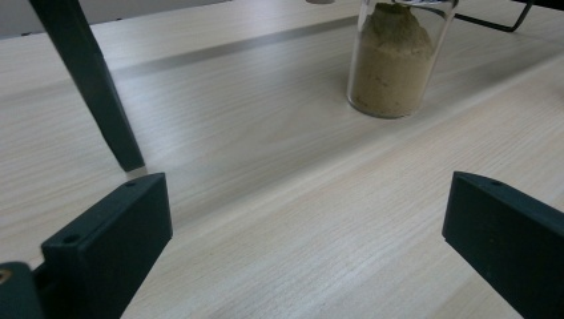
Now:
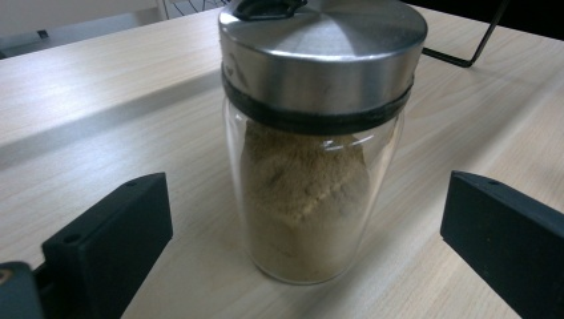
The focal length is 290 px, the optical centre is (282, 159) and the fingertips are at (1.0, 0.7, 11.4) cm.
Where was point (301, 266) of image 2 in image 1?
[389, 96]
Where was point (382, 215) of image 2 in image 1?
[433, 99]
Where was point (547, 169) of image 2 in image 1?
[560, 87]
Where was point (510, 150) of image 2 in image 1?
[534, 77]
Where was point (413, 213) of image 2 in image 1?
[456, 99]
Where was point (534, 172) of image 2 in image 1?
[550, 88]
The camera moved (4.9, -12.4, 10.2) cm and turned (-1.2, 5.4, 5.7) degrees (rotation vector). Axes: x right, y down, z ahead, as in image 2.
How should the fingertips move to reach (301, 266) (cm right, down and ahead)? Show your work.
Match in image 1: (389, 96)
Lens distortion: small
Corrected for the turn = (389, 96) rotated by (1.2, -5.4, -5.7) degrees = (353, 83)
Shift in y = 83 - 266 = -183 px
Pixels from centre = 83 - 159 = -76 px
Depth = (focal length * move down - pixels from centre * move ahead) / shift = (290 * (-12.4) - (-76) * 10.2) / (-183) = (-3596 - (-775.2)) / (-183) = -2820.8 / (-183) = 15.4 cm
Right of the camera = (x - centre x) * depth / focal length = (301 - 282) * 15.4 / 290 = 1.0 cm
Down from the camera = (y - centre y) * depth / focal length = (266 - 159) * 15.4 / 290 = 5.7 cm
Offset = (right, down, depth) - fingertips = (1.0, 5.7, 15.4) - (1.0, 0.7, 11.4) = (0.0, 5.0, 4.0) cm
Between the fingers? no
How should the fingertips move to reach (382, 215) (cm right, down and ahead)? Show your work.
Match in image 1: (433, 99)
Lens distortion: small
Corrected for the turn = (433, 99) rotated by (1.2, -5.4, -5.7) degrees = (394, 82)
Shift in y = 82 - 215 = -133 px
Pixels from centre = 82 - 159 = -77 px
Depth = (focal length * move down - pixels from centre * move ahead) / shift = (290 * (-12.4) - (-77) * 10.2) / (-133) = (-3596 - (-785.4)) / (-133) = -2810.6 / (-133) = 21.1 cm
Right of the camera = (x - centre x) * depth / focal length = (382 - 282) * 21.1 / 290 = 7.3 cm
Down from the camera = (y - centre y) * depth / focal length = (215 - 159) * 21.1 / 290 = 4.1 cm
Offset = (right, down, depth) - fingertips = (7.3, 4.1, 21.1) - (1.0, 0.7, 11.4) = (6.3, 3.4, 9.7) cm
Between the fingers? no
